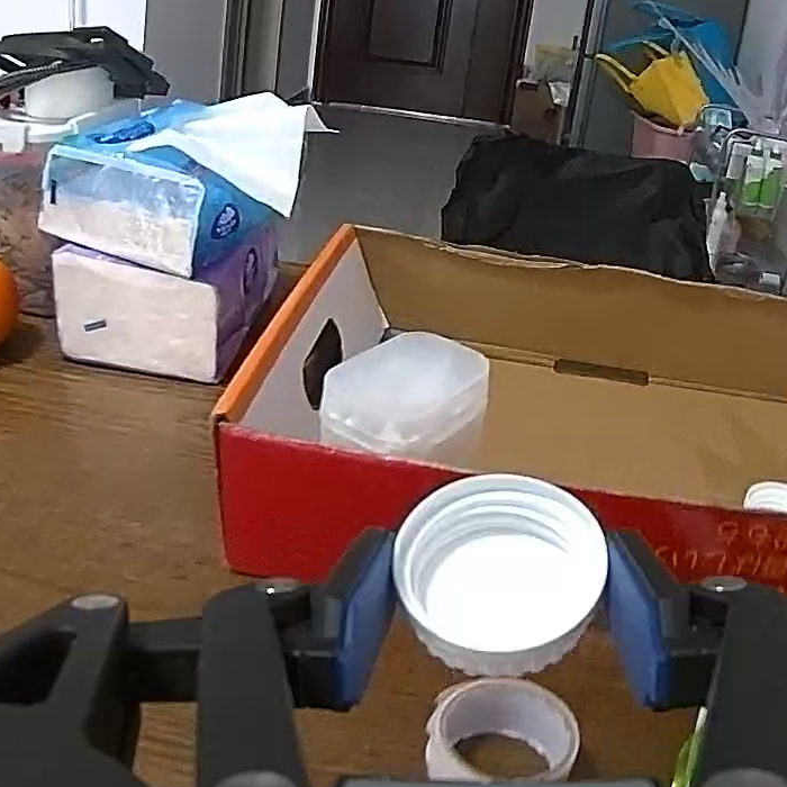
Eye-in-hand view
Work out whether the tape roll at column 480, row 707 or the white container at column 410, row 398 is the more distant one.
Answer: white container
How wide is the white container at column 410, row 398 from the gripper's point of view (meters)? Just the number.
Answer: 0.062
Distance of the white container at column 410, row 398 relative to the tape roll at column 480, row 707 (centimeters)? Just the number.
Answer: 11.2
